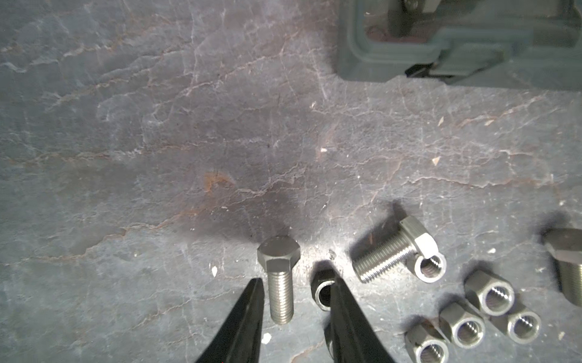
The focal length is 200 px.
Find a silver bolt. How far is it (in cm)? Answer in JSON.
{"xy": [277, 259], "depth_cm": 11.4}
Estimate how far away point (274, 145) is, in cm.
13.3
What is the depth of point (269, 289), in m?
0.115
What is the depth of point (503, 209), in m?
0.143
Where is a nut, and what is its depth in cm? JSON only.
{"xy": [490, 292], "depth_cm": 14.3}
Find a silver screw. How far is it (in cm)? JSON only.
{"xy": [413, 240], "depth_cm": 12.0}
